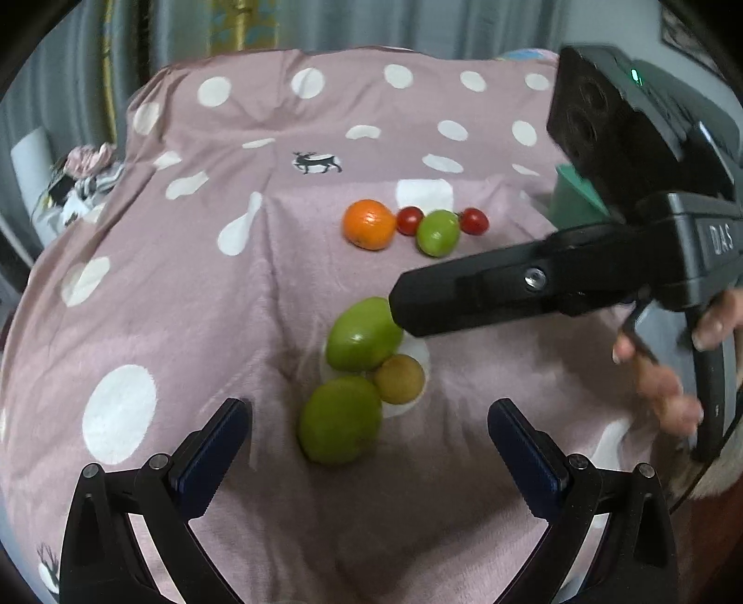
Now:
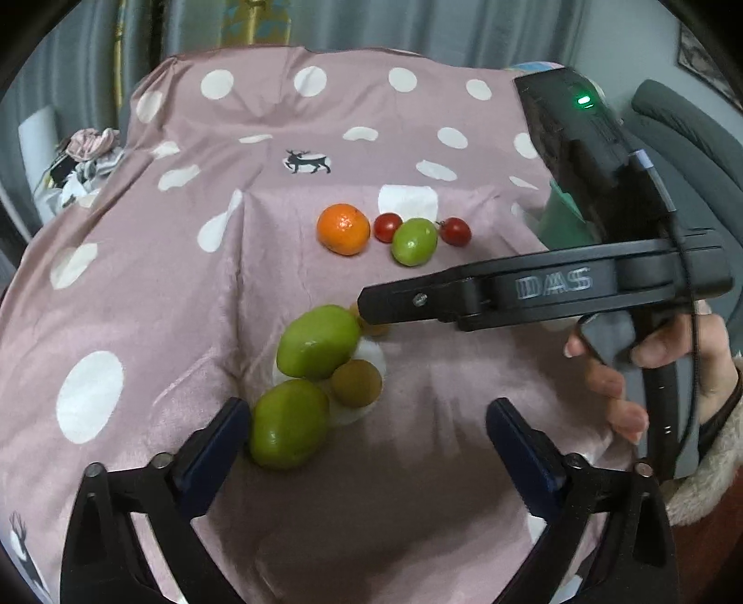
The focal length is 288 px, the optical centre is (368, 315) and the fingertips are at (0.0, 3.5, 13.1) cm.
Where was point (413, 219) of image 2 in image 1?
[436, 211]
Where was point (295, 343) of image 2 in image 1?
[343, 338]
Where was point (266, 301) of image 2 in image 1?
[302, 300]
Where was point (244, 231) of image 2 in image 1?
[271, 232]
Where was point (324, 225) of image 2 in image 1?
[350, 221]
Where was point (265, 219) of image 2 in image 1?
[289, 219]
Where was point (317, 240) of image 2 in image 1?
[342, 237]
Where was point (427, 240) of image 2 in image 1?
[451, 231]
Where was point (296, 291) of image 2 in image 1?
[330, 288]
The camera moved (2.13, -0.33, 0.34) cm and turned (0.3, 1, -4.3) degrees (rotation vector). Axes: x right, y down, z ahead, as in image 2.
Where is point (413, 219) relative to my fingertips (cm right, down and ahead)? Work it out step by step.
Match in image 1: (436, 211)
Lens distortion: too large to triangulate
Depth: about 21.5 cm
Right of the camera: about 3.5 cm
Down from the camera: about -7.5 cm
Offset = (right, down, depth) - fingertips = (3.5, -7.5, 21.5) - (0.0, 3.5, 13.1) = (3.5, -11.0, 8.4) cm
Between the fingers? no
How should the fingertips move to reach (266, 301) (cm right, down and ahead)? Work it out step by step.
Match in image 1: (302, 300)
Lens distortion: too large to triangulate
Depth: about 17.2 cm
Right of the camera: about -6.4 cm
Down from the camera: about -0.9 cm
Offset = (right, down, depth) - fingertips = (-6.4, -0.9, 17.2) - (0.0, 3.5, 13.1) = (-6.4, -4.4, 4.1) cm
Between the fingers? no
